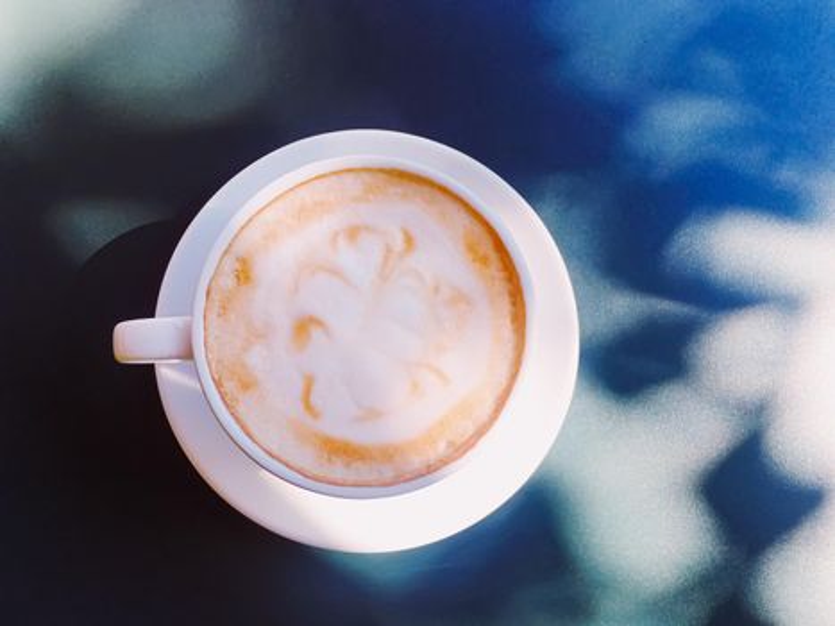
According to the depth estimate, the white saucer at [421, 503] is 51.3 cm from the camera.
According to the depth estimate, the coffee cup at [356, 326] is 49.0 cm from the camera.
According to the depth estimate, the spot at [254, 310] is 48.6 cm from the camera.
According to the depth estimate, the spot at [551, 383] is 51.3 cm from the camera.
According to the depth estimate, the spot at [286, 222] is 49.0 cm from the camera.
